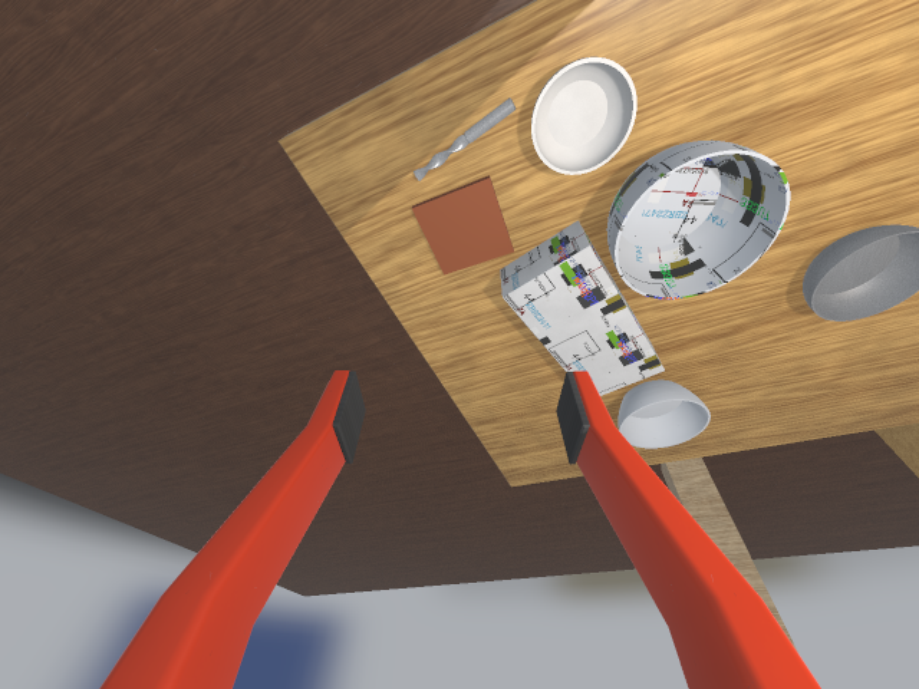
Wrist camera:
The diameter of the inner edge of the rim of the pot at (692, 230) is 5.4 in.
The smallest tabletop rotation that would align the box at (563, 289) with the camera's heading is 41 degrees.
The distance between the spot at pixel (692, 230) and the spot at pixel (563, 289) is 6.3 in.
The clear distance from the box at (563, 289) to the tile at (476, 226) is 0.5 in.
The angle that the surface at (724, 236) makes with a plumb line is 17 degrees.
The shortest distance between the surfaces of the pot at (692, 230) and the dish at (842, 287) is 4.7 in.
